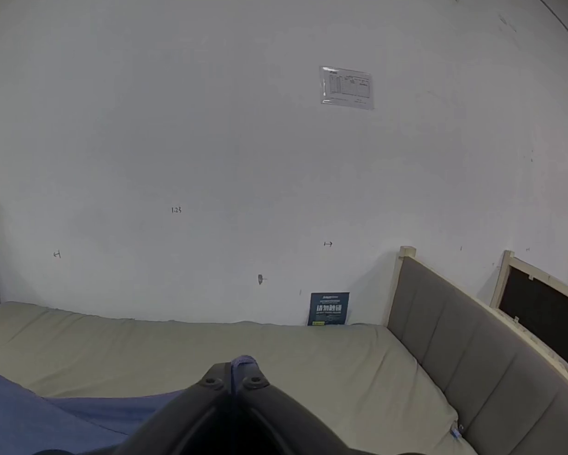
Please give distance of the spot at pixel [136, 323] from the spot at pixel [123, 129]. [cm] 81.2 cm
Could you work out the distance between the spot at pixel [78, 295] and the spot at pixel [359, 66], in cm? 163.5 cm
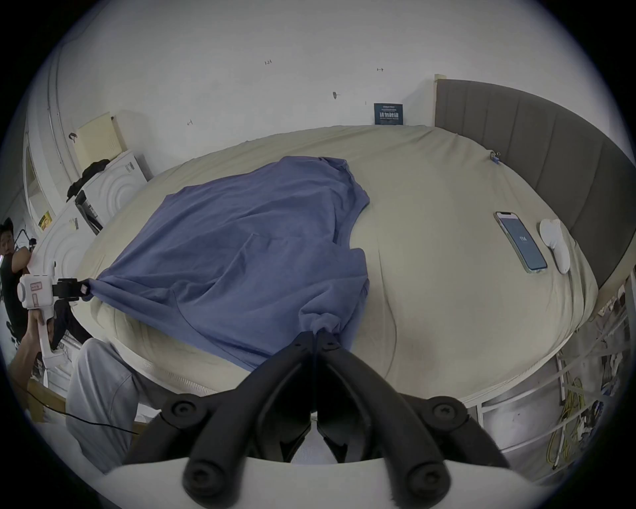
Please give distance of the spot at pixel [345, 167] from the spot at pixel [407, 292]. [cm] 30.1 cm
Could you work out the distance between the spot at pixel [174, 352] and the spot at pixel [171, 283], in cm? 10.7 cm
